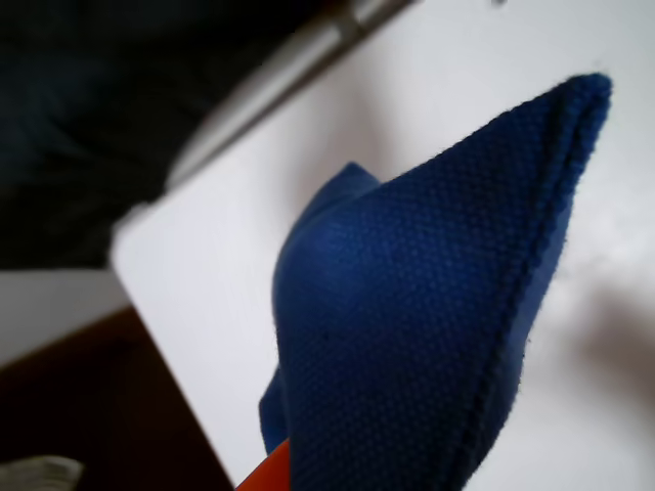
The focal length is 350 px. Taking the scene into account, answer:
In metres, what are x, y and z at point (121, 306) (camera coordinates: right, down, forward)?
(-0.420, 0.115, 0.734)

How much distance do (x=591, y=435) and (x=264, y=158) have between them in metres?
0.30

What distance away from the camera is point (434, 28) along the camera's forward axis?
209 millimetres

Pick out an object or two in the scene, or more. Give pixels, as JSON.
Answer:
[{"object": "blue bag", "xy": [409, 308]}]

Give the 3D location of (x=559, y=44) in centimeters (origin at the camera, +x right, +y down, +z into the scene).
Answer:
(12.8, -11.3, 19.2)

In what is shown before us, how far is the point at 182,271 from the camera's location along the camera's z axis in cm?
31.7

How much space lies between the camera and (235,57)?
12.92 inches

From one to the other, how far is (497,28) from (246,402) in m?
0.35

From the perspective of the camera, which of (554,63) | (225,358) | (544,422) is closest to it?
(554,63)

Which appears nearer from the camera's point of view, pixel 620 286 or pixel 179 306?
pixel 620 286

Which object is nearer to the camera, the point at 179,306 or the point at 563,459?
the point at 563,459

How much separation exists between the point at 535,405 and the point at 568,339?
0.06 meters

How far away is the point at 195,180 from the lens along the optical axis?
11.37 inches

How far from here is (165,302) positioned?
33.3 centimetres

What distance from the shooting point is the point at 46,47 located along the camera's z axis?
12.56 inches

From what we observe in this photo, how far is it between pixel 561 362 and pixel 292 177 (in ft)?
0.73

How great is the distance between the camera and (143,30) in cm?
30.0

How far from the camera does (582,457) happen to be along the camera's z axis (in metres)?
0.25
